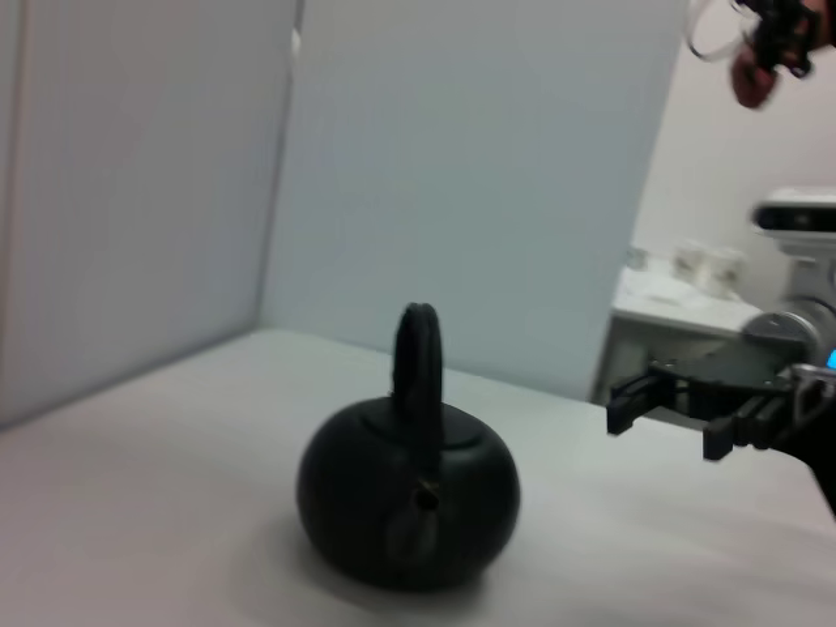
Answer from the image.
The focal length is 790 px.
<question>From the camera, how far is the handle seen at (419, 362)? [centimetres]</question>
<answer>44.1 centimetres</answer>
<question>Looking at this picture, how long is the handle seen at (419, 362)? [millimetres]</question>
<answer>83 millimetres</answer>
